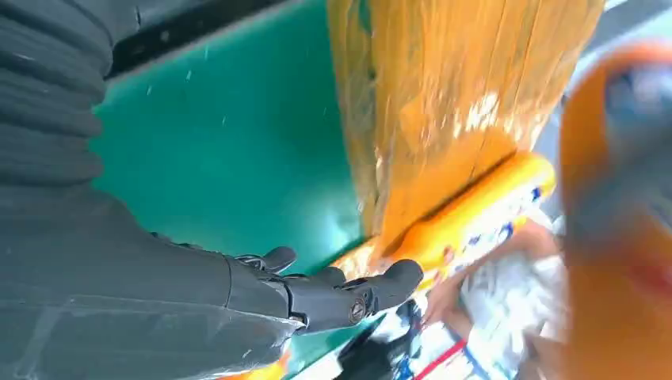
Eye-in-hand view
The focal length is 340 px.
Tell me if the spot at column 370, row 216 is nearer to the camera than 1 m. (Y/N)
Y
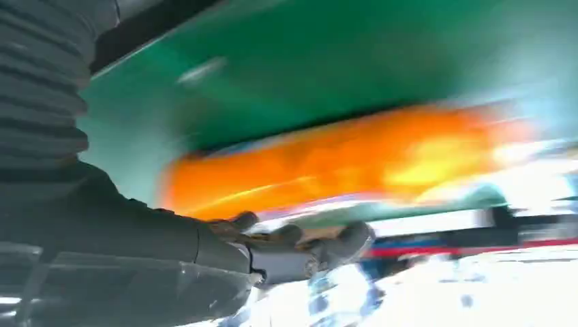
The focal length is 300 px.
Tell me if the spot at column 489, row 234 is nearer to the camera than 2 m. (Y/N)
Y
